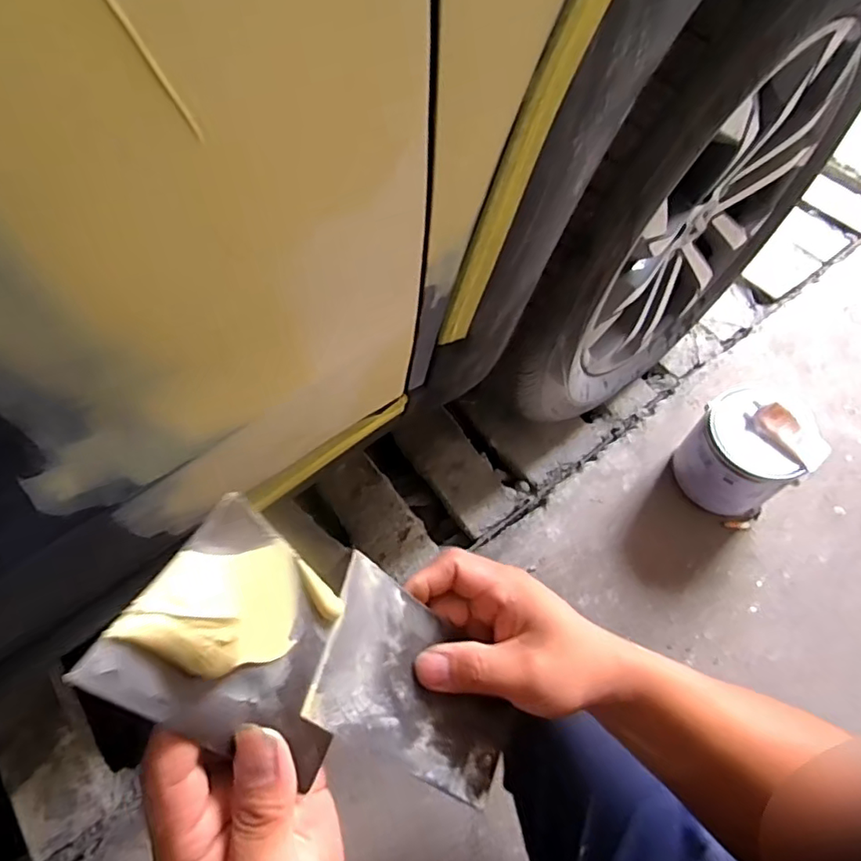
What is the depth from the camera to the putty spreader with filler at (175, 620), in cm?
22.0
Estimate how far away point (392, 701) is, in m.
0.28
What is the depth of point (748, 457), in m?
0.81
